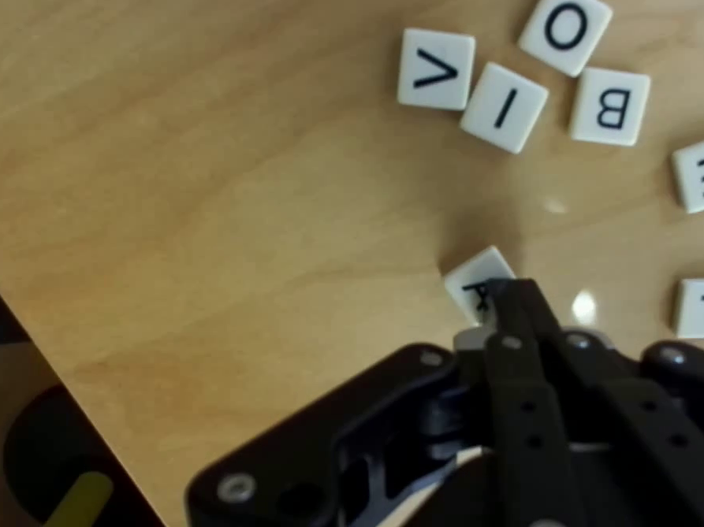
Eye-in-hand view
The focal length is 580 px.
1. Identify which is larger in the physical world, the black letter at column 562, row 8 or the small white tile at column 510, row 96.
the small white tile
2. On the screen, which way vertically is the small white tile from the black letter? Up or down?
down
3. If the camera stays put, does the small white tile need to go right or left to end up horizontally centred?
left
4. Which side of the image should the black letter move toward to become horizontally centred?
left
